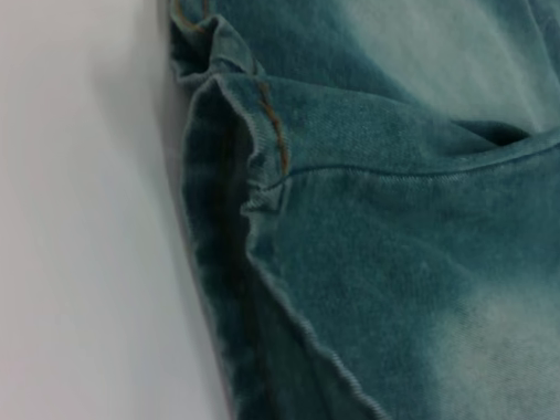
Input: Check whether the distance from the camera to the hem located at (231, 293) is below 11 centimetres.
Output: No
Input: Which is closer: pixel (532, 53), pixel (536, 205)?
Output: Pixel (536, 205)
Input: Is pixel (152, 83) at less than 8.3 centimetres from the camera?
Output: No
